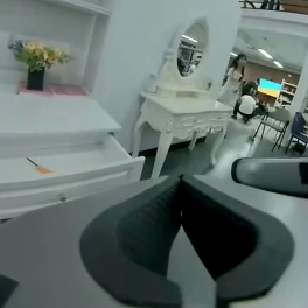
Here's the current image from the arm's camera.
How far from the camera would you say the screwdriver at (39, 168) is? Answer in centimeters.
64.9 centimeters

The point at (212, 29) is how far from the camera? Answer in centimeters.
157.3 centimeters

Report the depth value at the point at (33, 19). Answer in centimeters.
73.9 centimeters

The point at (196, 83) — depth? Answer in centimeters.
184.5 centimeters

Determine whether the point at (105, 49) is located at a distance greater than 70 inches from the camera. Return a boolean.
false

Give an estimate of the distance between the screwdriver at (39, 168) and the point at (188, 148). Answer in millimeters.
2049 millimeters

